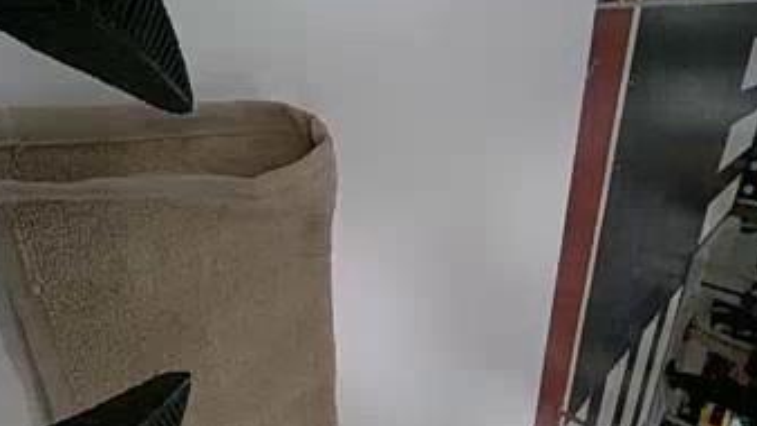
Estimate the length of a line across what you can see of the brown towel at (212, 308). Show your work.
Actual size: about 17.3 cm
Opposite edges: (15, 310), (329, 307)
Apparent size = sqrt((329 - 15)^2 + (310 - 307)^2) = 314 px
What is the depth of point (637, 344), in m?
4.764
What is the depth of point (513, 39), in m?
0.416
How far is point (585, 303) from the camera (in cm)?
333.6
